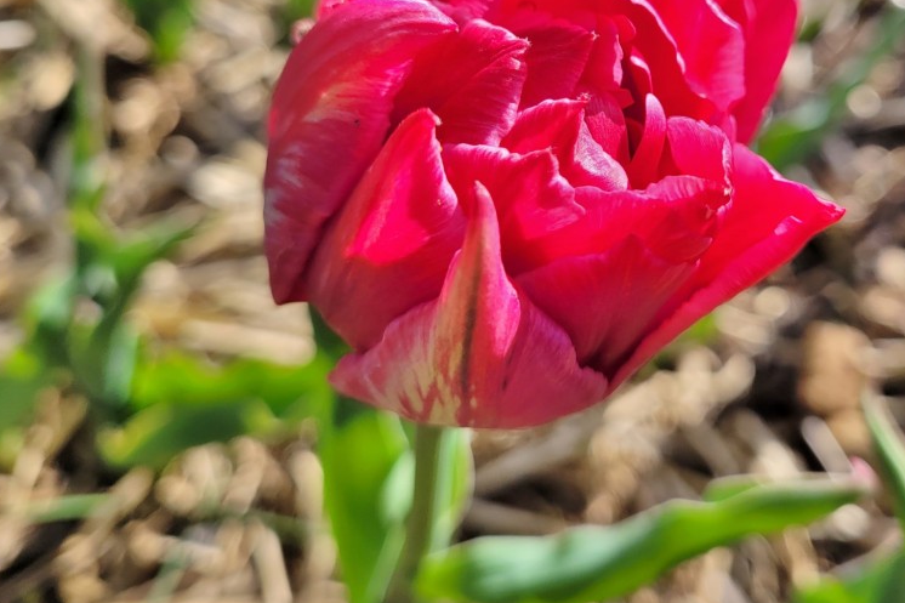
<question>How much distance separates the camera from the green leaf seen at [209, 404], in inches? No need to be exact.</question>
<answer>11</answer>
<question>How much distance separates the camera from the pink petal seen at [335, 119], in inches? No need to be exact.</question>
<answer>8</answer>
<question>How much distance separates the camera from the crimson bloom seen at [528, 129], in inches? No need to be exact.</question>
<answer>8</answer>
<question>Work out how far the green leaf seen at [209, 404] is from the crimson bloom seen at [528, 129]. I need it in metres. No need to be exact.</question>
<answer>0.10</answer>
